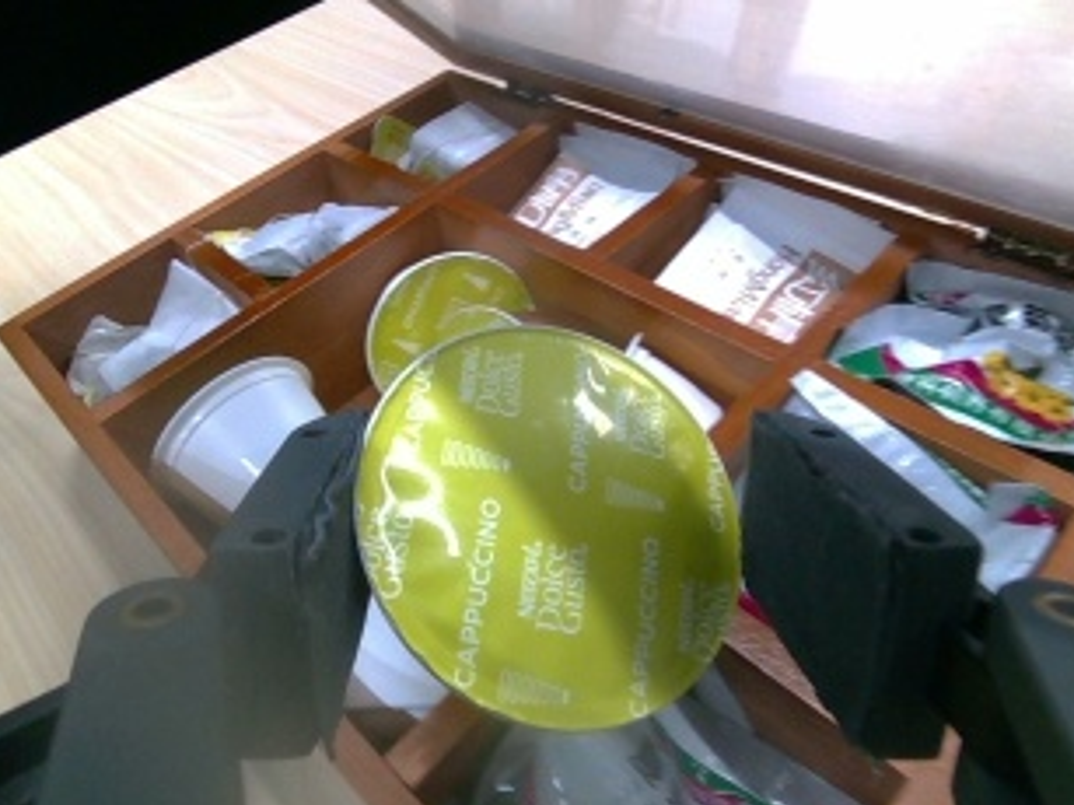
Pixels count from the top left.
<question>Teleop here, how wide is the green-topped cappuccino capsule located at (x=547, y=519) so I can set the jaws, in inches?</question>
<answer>Close to 1.7 in.</answer>
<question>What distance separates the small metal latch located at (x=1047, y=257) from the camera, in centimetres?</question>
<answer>Close to 18.2 cm.</answer>
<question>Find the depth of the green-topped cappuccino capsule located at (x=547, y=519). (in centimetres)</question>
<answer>8.6 cm, roughly.</answer>
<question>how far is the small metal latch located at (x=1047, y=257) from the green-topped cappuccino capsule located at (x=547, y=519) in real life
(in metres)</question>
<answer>Estimated: 0.168 m.</answer>
